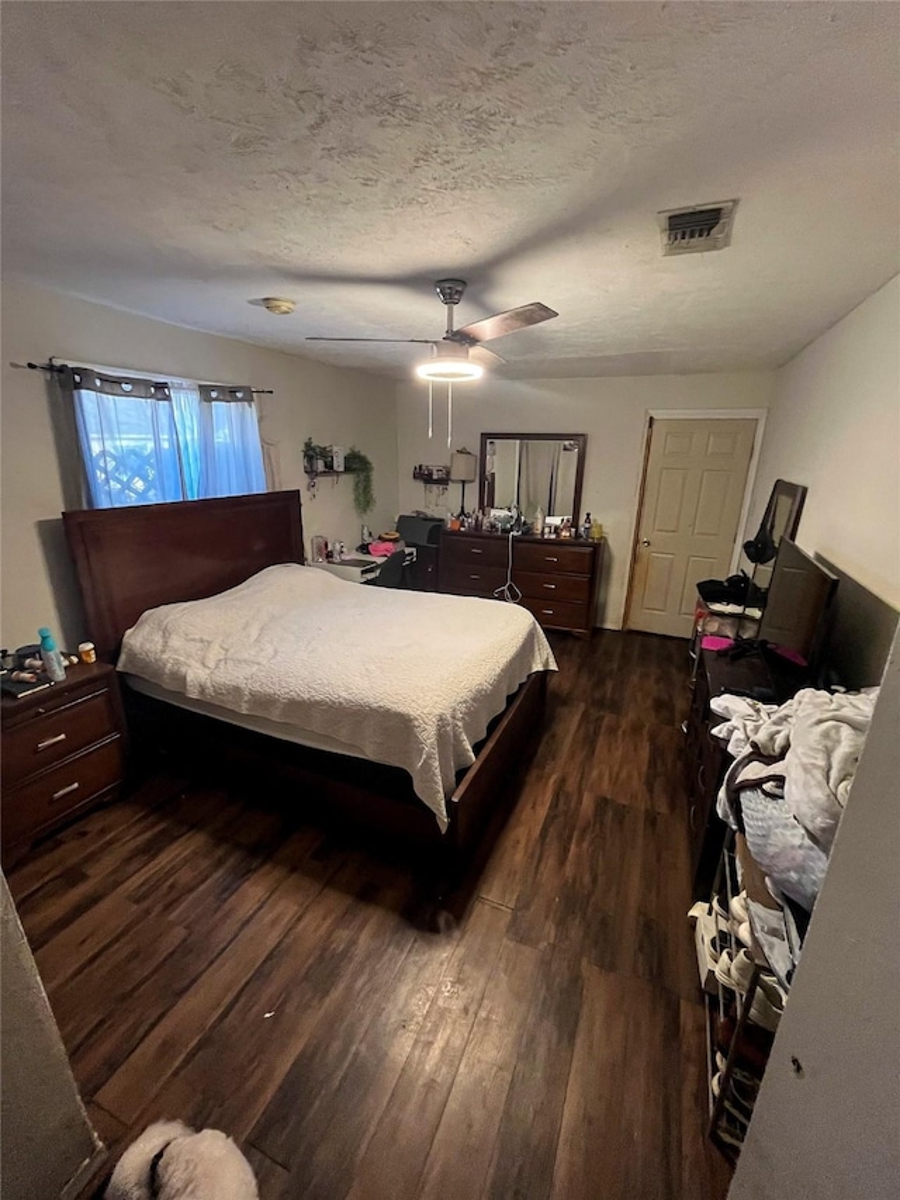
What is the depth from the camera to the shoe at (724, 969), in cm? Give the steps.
Edges: (725, 949), (728, 988)
True size across the line of sight ≈ 10.4 cm
Size in pixels = √((728 - 725)² + (988 - 949)²) = 39 px
Focal length ≈ 470 px
Distance = focal length · true size / size in pixels = 470 · 10.4 / 39 = 125.3 cm
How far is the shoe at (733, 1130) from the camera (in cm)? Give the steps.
Edges: (737, 1117), (724, 1147)
True size across the line of sight ≈ 8.3 cm
Size in pixels = √((737 - 724)² + (1147 - 1117)²) = 33 px
Distance = focal length · true size / size in pixels = 470 · 8.3 / 33 = 118.2 cm
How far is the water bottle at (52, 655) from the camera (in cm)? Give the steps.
Edges: (43, 627), (60, 682)
True size across the line of sight ≈ 25.2 cm
Size in pixels = √((60 - 43)² + (682 - 627)²) = 58 px
Distance = focal length · true size / size in pixels = 470 · 25.2 / 58 = 204.2 cm
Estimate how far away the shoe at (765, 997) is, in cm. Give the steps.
Edges: (771, 974), (764, 1030)
True size across the line of sight ≈ 12.8 cm
Size in pixels = √((771 - 764)² + (1030 - 974)²) = 56 px
Distance = focal length · true size / size in pixels = 470 · 12.8 / 56 = 107.4 cm
